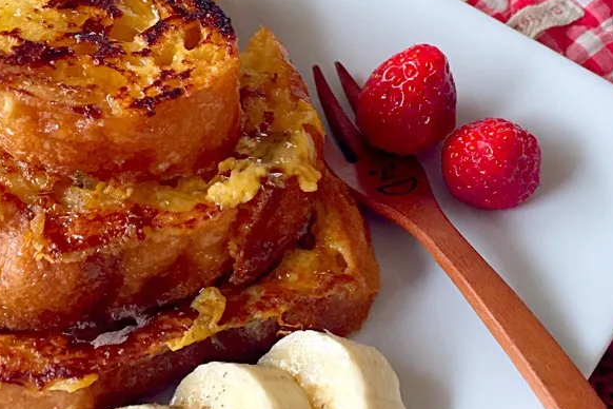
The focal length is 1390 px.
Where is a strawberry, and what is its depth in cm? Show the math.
Position in the image: (408, 101)
Endpoints: (381, 149), (438, 50)
Size in pixels = sqrt((438 - 381)^2 + (149 - 50)^2) = 114 px
Physical size ≈ 2.2 cm
Depth = focal length * physical size / size in pixels = 1390 * 2.2 / 114 = 26.8 cm
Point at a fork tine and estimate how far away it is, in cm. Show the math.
Position in the image: (338, 119)
Endpoints: (313, 65), (357, 159)
Size in pixels = sqrt((357 - 313)^2 + (159 - 65)^2) = 104 px
Physical size ≈ 2.1 cm
Depth = focal length * physical size / size in pixels = 1390 * 2.1 / 104 = 28.1 cm
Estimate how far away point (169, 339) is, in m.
0.241
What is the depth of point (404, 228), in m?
0.266
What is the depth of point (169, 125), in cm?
24.1
